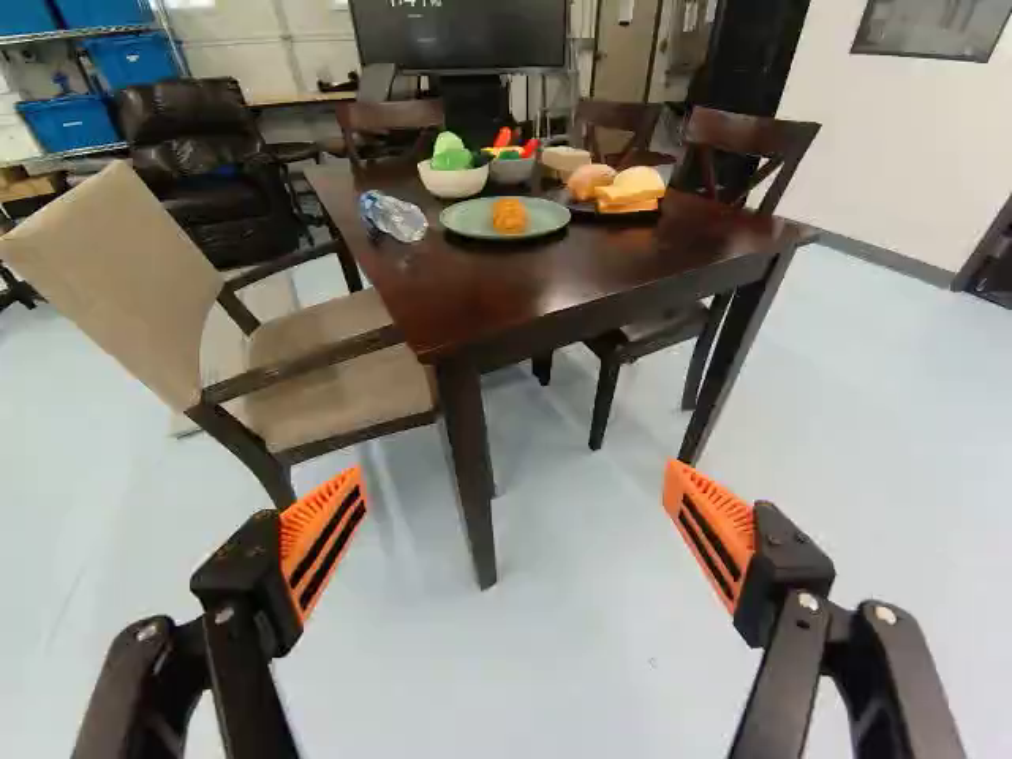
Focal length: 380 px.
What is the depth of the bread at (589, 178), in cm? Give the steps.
Real size ~ 10.1 cm
Edges: (571, 195), (606, 165)
Size in the image = sqrt((606 - 571)**2 + (195 - 165)**2) = 46 px
Depth = focal length * real size / size in the image = 380 * 10.1 / 46 = 83.4 cm
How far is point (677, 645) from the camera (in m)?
0.801
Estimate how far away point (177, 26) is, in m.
2.577
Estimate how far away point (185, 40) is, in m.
2.647
